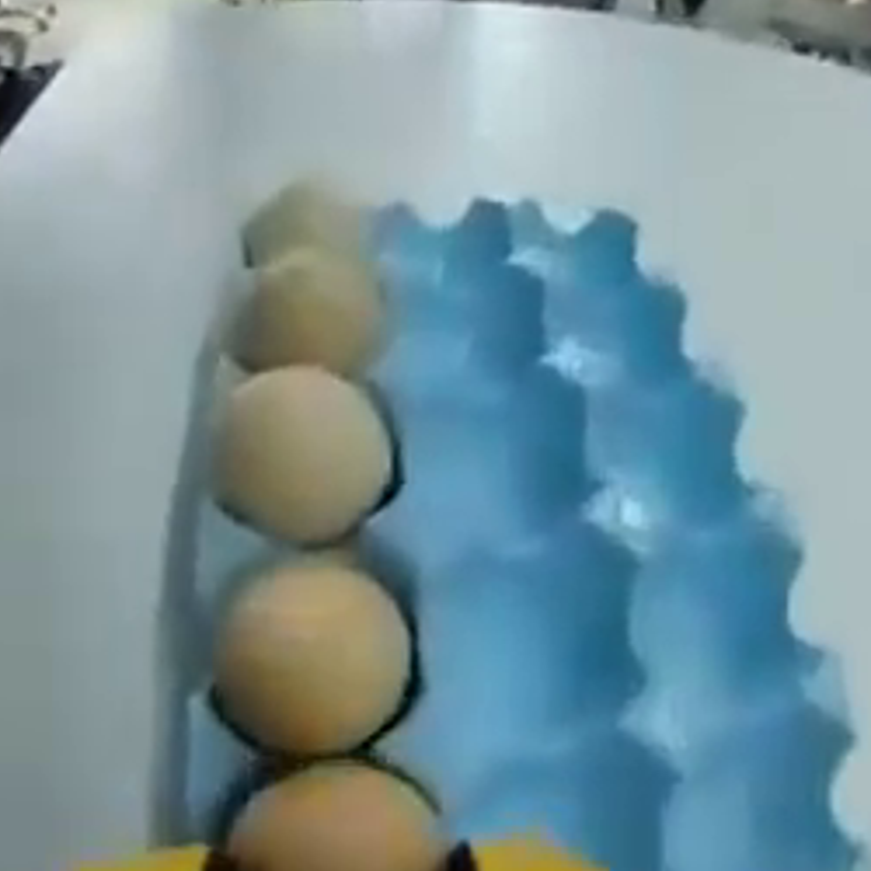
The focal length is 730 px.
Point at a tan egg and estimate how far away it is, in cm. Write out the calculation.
Pixel: (311, 642)
Edge pixels: (214, 656), (409, 656)
Apparent span = 409 - 214 = 195 px
True span ~ 3.6 cm
Depth = focal length * true span / apparent span = 730 * 3.6 / 195 = 13.5 cm
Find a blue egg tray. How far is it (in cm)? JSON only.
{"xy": [621, 702], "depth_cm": 13.6}
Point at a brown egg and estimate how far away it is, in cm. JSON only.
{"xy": [336, 848], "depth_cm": 10.0}
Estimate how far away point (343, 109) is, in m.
0.353
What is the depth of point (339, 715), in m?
0.126
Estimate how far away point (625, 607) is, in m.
0.148
